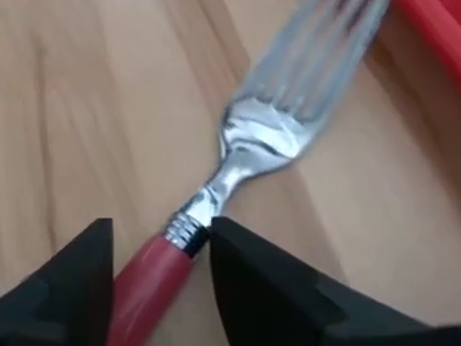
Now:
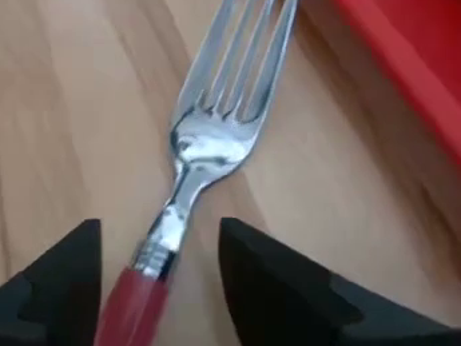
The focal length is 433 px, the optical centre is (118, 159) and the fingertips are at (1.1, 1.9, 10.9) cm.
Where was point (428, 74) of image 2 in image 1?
out of view
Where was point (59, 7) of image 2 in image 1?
[117, 2]
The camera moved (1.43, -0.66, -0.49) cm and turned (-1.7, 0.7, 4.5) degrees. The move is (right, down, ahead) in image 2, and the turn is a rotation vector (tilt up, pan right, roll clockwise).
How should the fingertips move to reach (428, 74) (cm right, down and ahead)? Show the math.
In image 1: out of view, so can't triangulate
Estimated depth ≈ 11.4 cm
Right of the camera ≈ 8.3 cm
Down from the camera ≈ -2.3 cm
From the fingertips = (right, down, depth) - fingertips = (8.3, -2.3, 11.4) - (1.1, 1.9, 10.9) = (7.2, -4.2, 0.5) cm
Would closing now pinch that exact spot? no
